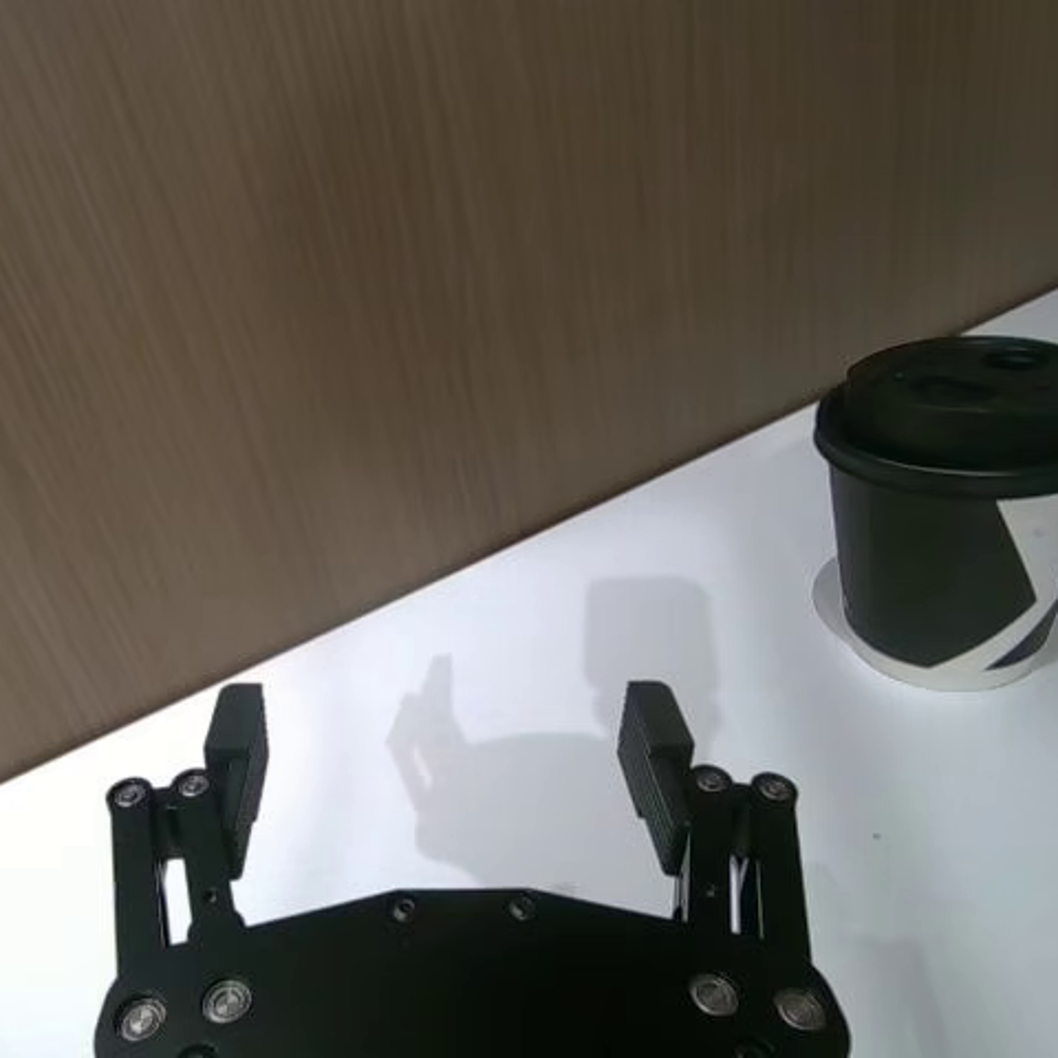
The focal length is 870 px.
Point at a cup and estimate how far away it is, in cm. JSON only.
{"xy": [966, 516], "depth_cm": 25.6}
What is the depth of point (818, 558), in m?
0.377
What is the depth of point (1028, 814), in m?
0.250
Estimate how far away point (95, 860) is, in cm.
30.8
